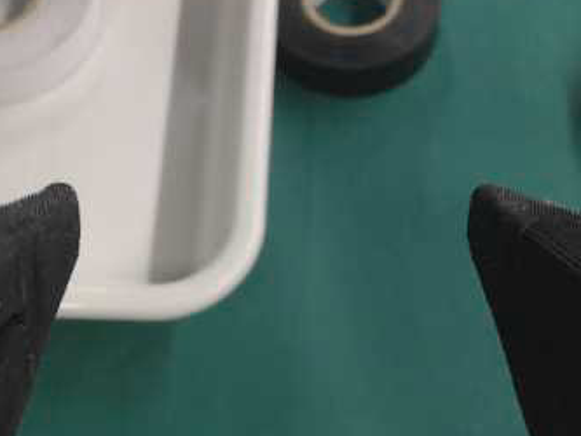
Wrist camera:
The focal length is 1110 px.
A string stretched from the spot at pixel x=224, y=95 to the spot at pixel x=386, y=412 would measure 126 millimetres.
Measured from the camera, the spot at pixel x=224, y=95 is 398 millimetres away.
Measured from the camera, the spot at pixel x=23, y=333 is 143 millimetres away.
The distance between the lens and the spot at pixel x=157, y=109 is 411 millimetres.
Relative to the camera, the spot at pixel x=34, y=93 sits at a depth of 411 millimetres.
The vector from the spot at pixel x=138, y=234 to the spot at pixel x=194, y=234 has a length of 20 millimetres.
